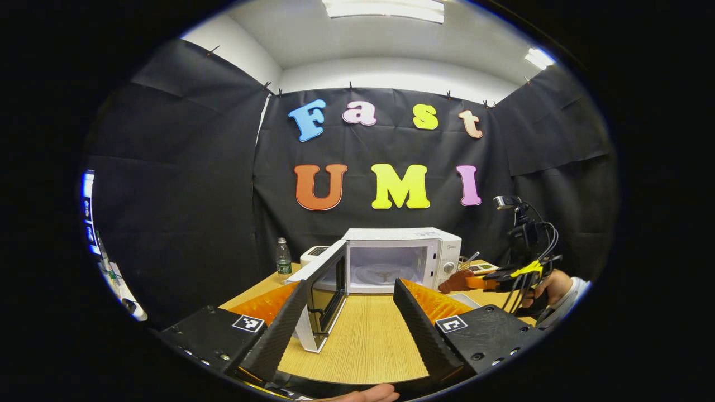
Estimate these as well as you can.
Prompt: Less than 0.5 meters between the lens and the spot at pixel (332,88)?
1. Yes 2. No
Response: 2

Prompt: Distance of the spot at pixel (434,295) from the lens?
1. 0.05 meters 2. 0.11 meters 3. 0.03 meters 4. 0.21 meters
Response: 2

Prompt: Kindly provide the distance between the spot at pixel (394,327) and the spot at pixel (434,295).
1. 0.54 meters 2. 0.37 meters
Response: 2

